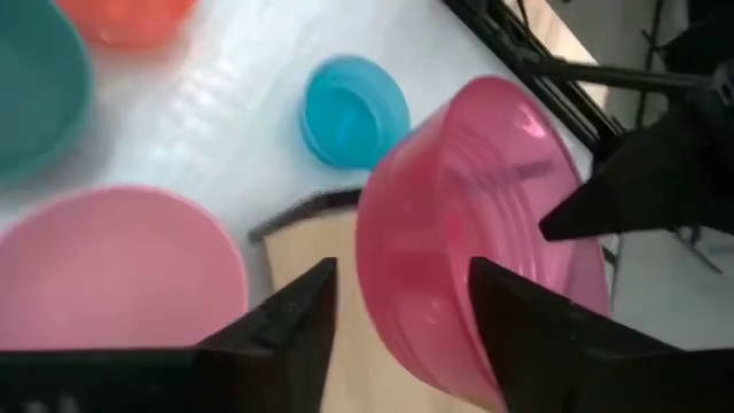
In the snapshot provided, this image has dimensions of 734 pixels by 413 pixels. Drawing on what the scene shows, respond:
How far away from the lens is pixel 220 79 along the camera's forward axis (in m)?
0.363

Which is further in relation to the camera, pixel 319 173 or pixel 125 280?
pixel 319 173

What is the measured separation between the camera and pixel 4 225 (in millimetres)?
269

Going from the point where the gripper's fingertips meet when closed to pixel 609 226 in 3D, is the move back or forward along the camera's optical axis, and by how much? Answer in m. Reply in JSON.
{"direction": "forward", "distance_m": 0.049}

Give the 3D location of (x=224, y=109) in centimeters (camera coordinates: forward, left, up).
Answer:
(36.0, 14.3, 9.8)

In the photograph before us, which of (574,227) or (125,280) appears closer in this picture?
(574,227)

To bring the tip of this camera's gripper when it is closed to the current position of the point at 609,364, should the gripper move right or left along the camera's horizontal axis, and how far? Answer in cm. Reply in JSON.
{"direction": "right", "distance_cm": 2.4}

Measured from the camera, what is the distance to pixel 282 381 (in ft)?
0.193

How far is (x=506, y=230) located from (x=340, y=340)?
21.6 centimetres

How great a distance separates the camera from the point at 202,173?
342 millimetres

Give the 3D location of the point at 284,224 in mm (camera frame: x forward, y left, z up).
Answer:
(330, 76, -12)

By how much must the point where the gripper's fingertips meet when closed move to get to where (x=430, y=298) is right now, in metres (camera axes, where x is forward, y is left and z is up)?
(0.001, -0.008, -0.007)

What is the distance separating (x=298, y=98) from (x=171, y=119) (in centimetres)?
12.9

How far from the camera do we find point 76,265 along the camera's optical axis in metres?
0.267

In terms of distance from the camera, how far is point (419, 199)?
113mm

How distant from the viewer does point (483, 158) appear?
16.6 centimetres

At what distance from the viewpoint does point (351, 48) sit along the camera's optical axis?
1.462 feet

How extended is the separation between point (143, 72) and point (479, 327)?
1.192 feet

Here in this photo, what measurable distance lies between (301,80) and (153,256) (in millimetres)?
231

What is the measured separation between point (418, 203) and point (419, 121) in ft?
1.266

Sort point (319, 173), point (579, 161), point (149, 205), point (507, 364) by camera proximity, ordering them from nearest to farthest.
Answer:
point (507, 364)
point (149, 205)
point (319, 173)
point (579, 161)

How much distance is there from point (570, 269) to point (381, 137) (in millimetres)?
283

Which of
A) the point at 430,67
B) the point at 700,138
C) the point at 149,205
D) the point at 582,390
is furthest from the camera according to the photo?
the point at 430,67

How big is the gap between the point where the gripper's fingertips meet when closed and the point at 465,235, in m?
0.066

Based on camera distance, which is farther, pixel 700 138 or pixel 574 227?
pixel 574 227

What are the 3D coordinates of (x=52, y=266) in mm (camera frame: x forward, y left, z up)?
(255, 221, -39)

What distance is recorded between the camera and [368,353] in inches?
13.71
